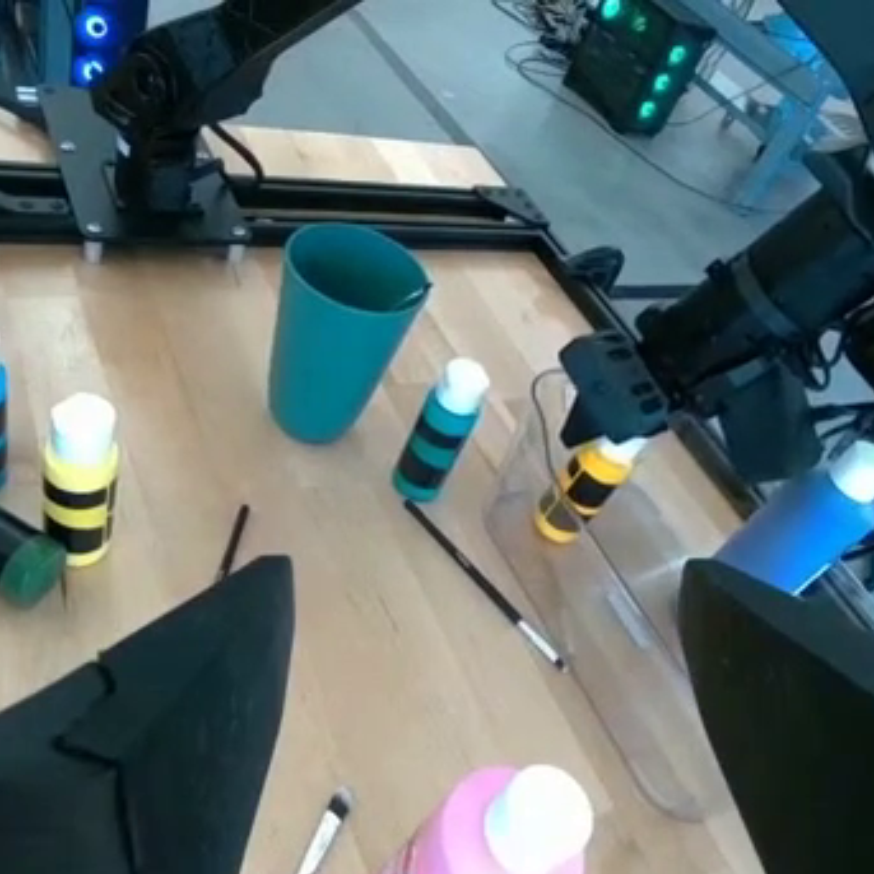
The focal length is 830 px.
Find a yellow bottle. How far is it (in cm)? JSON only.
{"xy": [80, 449], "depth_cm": 37.2}
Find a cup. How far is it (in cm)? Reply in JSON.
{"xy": [352, 276], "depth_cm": 51.6}
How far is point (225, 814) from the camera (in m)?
0.08
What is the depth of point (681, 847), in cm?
43.4
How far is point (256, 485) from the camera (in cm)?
50.4
